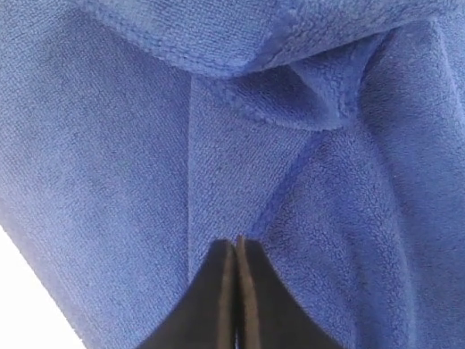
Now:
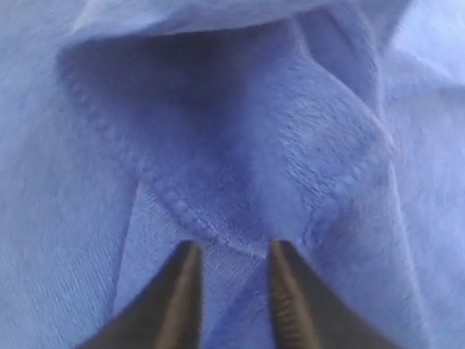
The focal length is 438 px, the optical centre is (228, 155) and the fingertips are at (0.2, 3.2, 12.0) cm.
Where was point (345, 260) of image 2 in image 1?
[396, 121]
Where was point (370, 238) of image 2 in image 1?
[417, 97]
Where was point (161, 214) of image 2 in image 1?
[214, 100]
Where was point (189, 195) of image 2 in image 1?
[235, 83]
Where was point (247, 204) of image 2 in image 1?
[290, 87]
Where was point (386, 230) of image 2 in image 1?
[432, 86]
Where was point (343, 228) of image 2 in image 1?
[385, 92]
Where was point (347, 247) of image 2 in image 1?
[395, 109]
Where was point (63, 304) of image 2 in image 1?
[148, 183]
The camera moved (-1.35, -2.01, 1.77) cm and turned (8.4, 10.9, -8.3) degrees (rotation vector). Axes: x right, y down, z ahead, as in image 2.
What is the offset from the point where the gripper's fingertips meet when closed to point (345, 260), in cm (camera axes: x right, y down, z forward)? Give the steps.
Match in image 1: (396, 121)
Lens distortion: small
Corrected for the turn = (396, 121) rotated by (-8.4, -10.9, 8.3) degrees = (305, 203)
Disparity in y = 203 − 260 = -57 px
Pixels from centre = 203 − 155 = 48 px
Depth = (focal length × move down − pixels from centre × move ahead) / disparity = (438 × (-2.01) − 48 × 1.77) / (-57) = (-880.38 − 84.96) / (-57) = -965.34 / (-57) = 16.9 cm
Right of the camera = (x − centre x) × depth / focal length = (345 − 228) × 16.9 / 438 = 4.5 cm
Down from the camera = (y − centre y) × depth / focal length = (260 − 155) × 16.9 / 438 = 4.1 cm
From the fingertips = (right, down, depth) − fingertips = (4.5, 4.1, 16.9) − (0.2, 3.2, 12.0) = (4.3, 0.9, 4.9) cm
Between the fingers? no
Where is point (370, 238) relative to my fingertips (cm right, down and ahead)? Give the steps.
Match in image 1: (417, 97)
Lens distortion: small
Corrected for the turn = (417, 97) rotated by (-8.4, -10.9, 8.3) degrees = (326, 183)
Disparity in y = 183 − 238 = -55 px
Pixels from centre = 183 − 155 = 28 px
Depth = (focal length × move down − pixels from centre × move ahead) / disparity = (438 × (-2.01) − 28 × 1.77) / (-55) = (-880.38 − 49.56) / (-55) = -929.94 / (-55) = 16.9 cm
Right of the camera = (x − centre x) × depth / focal length = (370 − 228) × 16.9 / 438 = 5.5 cm
Down from the camera = (y − centre y) × depth / focal length = (238 − 155) × 16.9 / 438 = 3.2 cm
From the fingertips = (right, down, depth) − fingertips = (5.5, 3.2, 16.9) − (0.2, 3.2, 12.0) = (5.3, 0.0, 4.9) cm
Between the fingers? no
